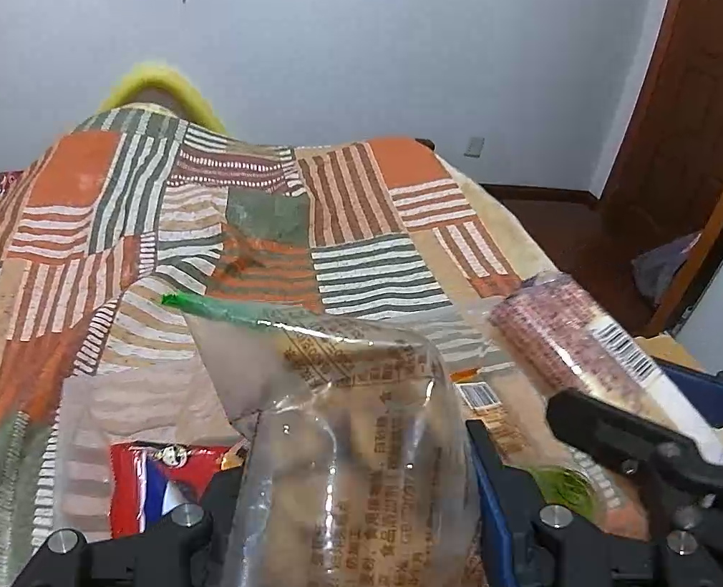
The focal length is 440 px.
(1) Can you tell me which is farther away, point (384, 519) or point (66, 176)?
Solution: point (66, 176)
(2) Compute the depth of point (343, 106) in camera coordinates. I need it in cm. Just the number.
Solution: 150.8
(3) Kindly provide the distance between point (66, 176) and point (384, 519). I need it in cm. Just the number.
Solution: 65.9
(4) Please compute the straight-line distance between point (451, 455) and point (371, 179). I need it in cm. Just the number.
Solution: 58.8
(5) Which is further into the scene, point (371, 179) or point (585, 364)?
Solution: point (371, 179)
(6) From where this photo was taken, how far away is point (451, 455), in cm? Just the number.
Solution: 8.9
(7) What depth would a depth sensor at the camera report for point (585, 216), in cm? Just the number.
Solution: 207.6
